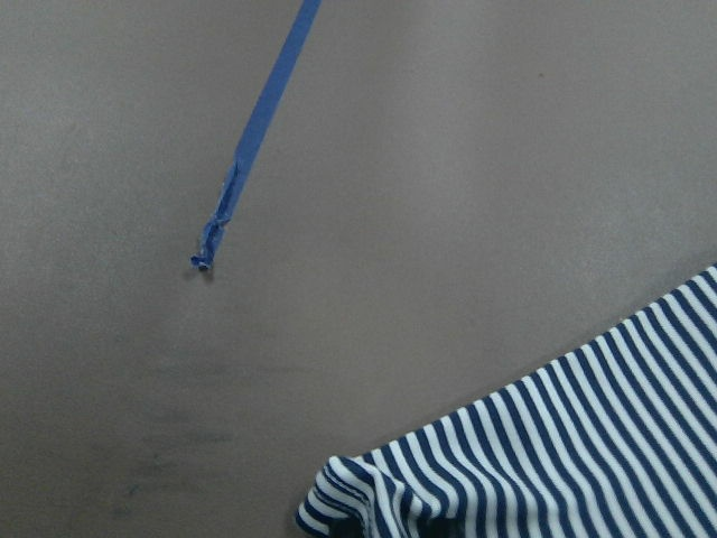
If you stretched a string from the surface at (379, 455) straight to the surface at (130, 334), how long would it be? A rough figure will do. Write numbers in words.
Ten centimetres

I'd like to know which is nearer the camera: the surface at (602, 331) or the surface at (555, 491).
The surface at (555, 491)

which one is more distant the surface at (90, 252) or the surface at (379, 455)
The surface at (90, 252)

Tell me which of the surface at (130, 334) and the surface at (556, 479) is more distant from the lens.
The surface at (130, 334)

Tell me how far into the scene the surface at (691, 462) sits, measured from the camera. A rough figure will do. Write numbers in words.
Sixteen centimetres

